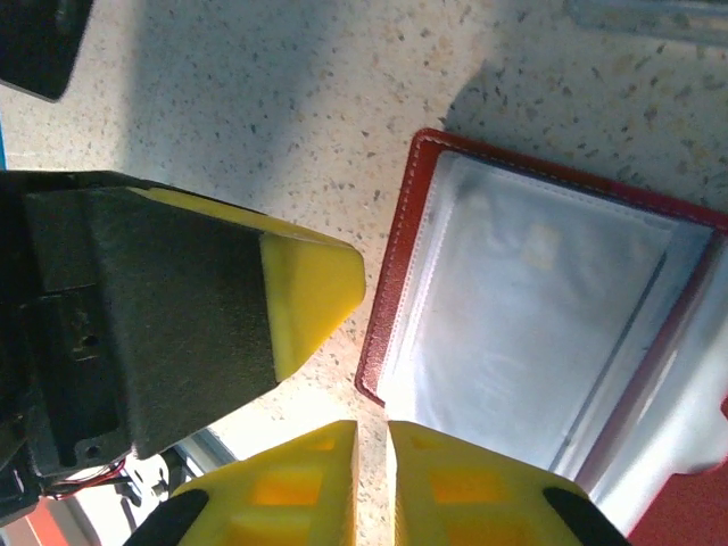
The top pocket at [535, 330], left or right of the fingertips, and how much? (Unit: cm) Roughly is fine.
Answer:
right: 4 cm
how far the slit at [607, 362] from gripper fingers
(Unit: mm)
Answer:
64 mm
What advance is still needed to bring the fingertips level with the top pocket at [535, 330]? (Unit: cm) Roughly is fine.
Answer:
3 cm
